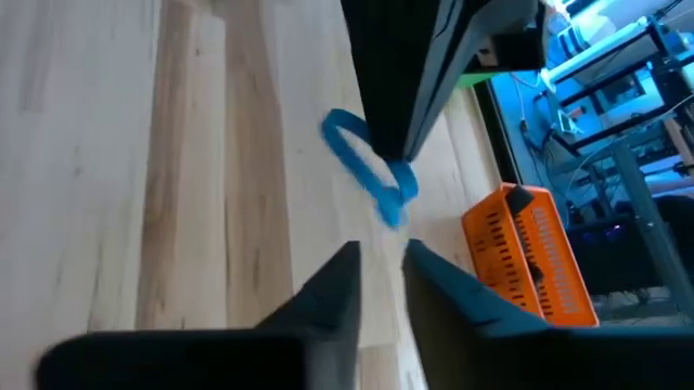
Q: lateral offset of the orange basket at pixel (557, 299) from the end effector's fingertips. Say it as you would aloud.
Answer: twenty-one centimetres to the right
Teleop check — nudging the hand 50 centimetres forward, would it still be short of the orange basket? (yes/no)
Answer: no
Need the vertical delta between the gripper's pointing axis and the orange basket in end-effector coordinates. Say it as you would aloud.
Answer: eighteen centimetres down
